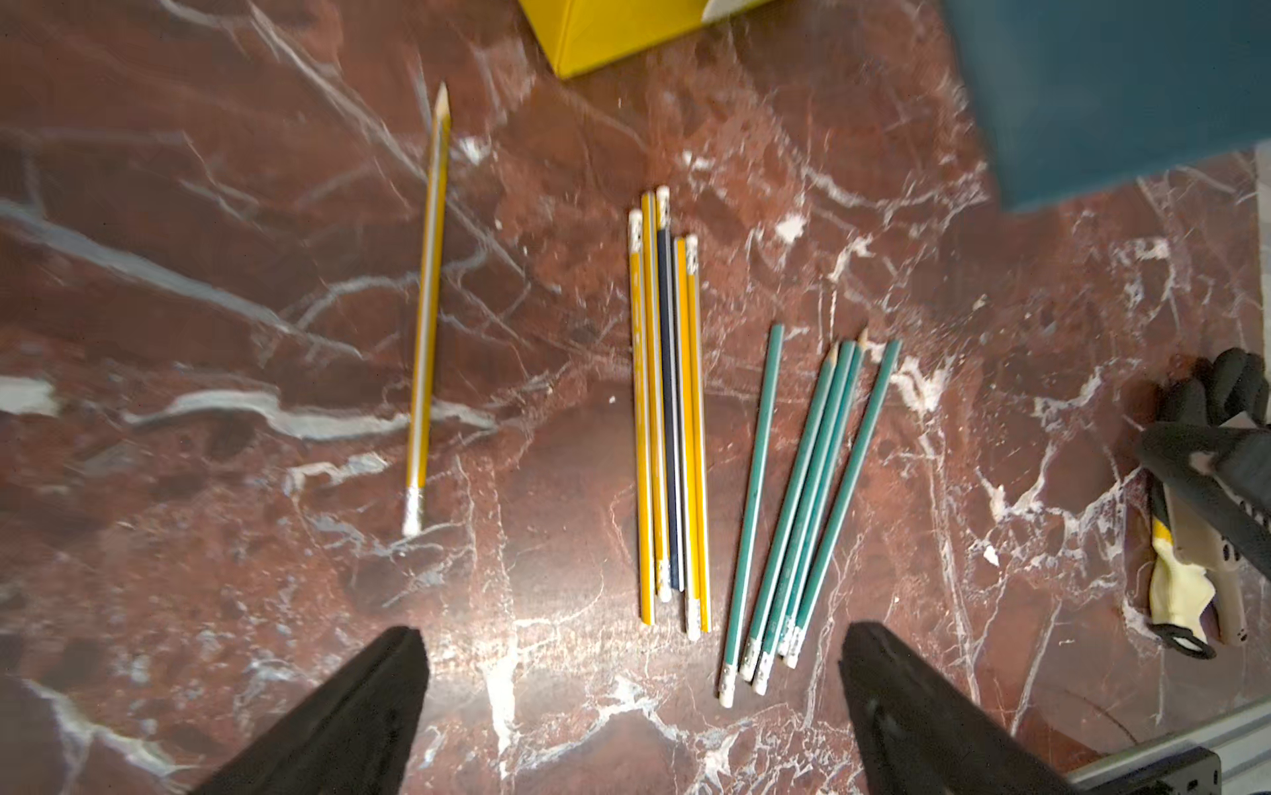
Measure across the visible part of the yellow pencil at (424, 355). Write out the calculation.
Physical size ≈ 18.3 cm
Edges: (411, 536), (444, 85)
Apparent size = √((444 − 411)² + (536 − 85)²) = 452 px
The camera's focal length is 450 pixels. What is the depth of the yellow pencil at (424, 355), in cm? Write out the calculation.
Depth = focal length × physical size ÷ apparent size = 450 × 18.3 ÷ 452 = 18.2 cm
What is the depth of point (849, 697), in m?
0.095
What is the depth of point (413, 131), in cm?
19.4
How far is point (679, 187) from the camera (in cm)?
23.5
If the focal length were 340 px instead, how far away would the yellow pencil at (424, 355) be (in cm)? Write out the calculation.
Depth = focal length × physical size ÷ apparent size = 340 × 18.3 ÷ 452 = 13.8 cm
